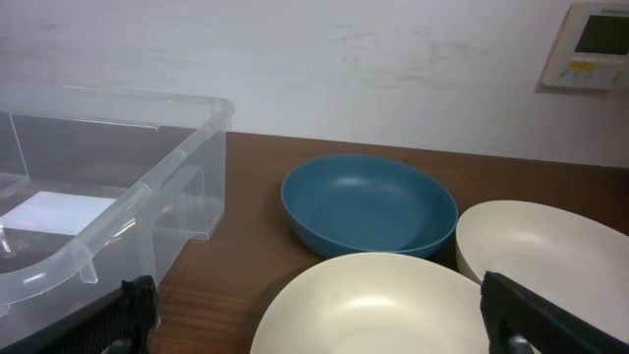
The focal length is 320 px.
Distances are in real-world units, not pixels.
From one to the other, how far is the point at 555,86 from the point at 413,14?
10.77 inches

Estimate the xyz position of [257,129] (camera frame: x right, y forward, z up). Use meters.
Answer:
(-0.106, 0.630, 0.092)

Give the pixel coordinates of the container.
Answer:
(147, 177)

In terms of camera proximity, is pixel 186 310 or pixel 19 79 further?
pixel 19 79

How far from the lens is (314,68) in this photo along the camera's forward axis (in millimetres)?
562

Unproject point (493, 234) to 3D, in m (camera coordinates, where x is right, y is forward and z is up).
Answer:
(0.216, 0.376, -0.070)

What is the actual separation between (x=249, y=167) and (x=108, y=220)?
31.9 centimetres

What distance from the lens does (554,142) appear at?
0.585 meters

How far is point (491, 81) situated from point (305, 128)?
1.111ft

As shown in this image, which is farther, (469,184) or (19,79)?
(19,79)

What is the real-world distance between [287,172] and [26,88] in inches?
13.21

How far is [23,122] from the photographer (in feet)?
1.261

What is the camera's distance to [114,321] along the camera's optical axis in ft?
0.258

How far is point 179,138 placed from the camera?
1.228ft

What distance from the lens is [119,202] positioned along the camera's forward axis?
208 mm

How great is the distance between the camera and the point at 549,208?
37.1cm

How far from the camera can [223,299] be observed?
11.45 inches

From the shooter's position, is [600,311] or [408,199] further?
[408,199]
